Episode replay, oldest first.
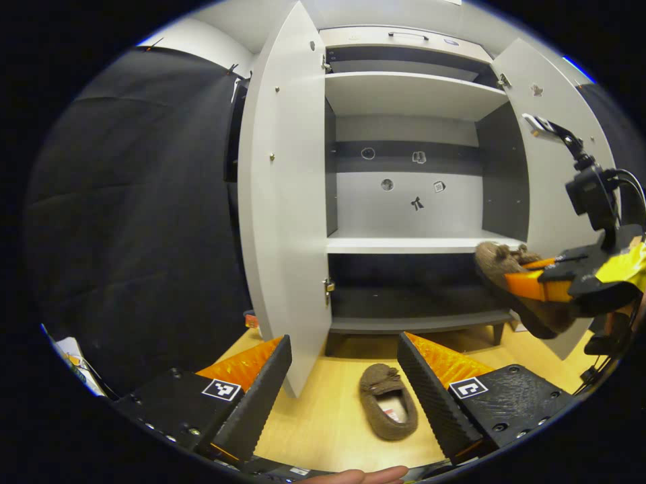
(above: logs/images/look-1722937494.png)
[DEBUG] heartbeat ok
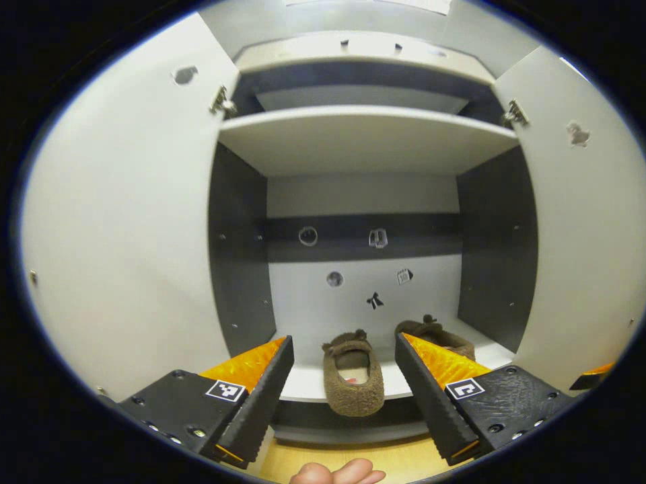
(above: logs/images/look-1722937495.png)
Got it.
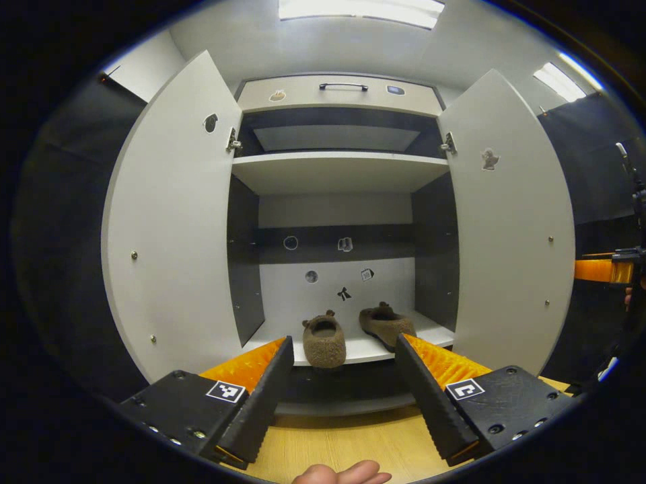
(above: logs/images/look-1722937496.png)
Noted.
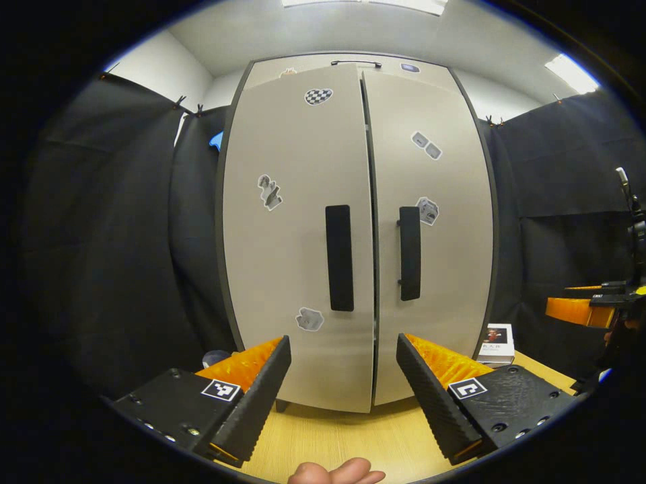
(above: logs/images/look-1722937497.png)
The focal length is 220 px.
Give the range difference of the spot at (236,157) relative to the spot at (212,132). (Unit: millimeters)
-493 millimetres.
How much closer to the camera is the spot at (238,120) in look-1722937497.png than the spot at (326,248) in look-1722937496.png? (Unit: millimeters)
316 millimetres.
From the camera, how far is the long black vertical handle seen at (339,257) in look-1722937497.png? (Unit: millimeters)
271 millimetres.
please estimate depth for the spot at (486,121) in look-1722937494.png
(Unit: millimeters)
413 millimetres.
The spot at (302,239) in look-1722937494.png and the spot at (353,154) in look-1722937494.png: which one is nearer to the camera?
The spot at (302,239) in look-1722937494.png.
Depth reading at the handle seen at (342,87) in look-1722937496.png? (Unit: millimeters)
393 millimetres.
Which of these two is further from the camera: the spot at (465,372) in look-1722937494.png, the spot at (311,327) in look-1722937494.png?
The spot at (311,327) in look-1722937494.png.
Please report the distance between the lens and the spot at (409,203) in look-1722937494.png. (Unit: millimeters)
597 millimetres.
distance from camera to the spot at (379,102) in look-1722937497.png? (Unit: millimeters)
256 millimetres.
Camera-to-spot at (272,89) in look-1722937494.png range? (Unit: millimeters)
167 millimetres.
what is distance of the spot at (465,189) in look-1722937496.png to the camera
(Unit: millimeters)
351 millimetres.
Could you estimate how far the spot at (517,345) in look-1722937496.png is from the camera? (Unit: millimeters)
189 millimetres.
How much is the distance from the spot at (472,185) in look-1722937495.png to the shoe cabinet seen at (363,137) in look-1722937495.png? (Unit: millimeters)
291 millimetres.
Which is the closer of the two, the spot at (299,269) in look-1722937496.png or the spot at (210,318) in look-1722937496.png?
The spot at (210,318) in look-1722937496.png.
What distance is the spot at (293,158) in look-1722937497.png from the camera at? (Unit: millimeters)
283 millimetres.
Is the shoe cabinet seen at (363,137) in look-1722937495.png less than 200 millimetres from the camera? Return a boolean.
False
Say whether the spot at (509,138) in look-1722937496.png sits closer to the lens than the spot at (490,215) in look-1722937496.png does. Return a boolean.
True
